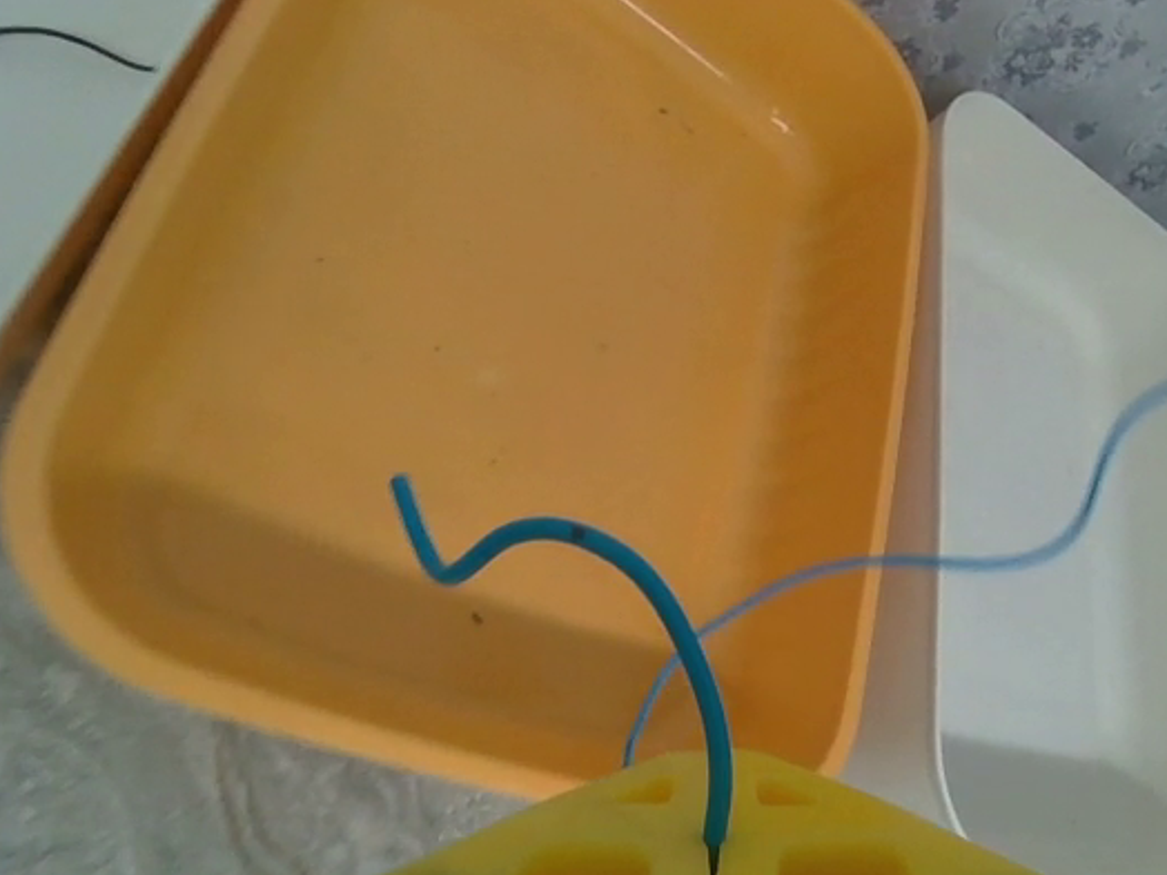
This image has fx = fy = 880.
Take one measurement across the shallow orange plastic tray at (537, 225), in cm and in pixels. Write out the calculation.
Physical span ≈ 26.2 cm
Edge pixels: (80, 292), (901, 398)
Span in the image = √((901 − 80)² + (398 − 292)²) = 828 px
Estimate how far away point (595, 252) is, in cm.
35.6
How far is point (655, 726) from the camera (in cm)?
32.3
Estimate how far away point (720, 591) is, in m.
0.35
